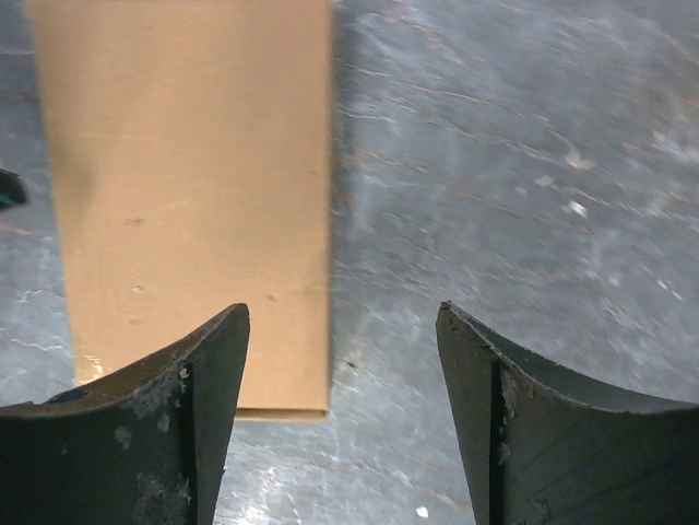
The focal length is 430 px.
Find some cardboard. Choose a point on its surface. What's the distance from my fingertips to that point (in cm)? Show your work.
Where the fingertips would meet: pixel (341, 315), depth ≈ 14.9 cm
Cardboard: pixel (188, 106), depth ≈ 18.6 cm
Forward = object depth − fingertip depth = 18.6 − 14.9 = 3.7 cm
Right of the fingertips ≈ -6.8 cm
Down from the fingertips ≈ -8.7 cm
Distance = √(forward² + right² + down²) = √(3.7² + (-6.8)² + (-8.7)²) = 11.6 cm
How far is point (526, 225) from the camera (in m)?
0.225
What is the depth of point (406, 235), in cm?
22.8
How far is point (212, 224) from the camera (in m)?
0.198
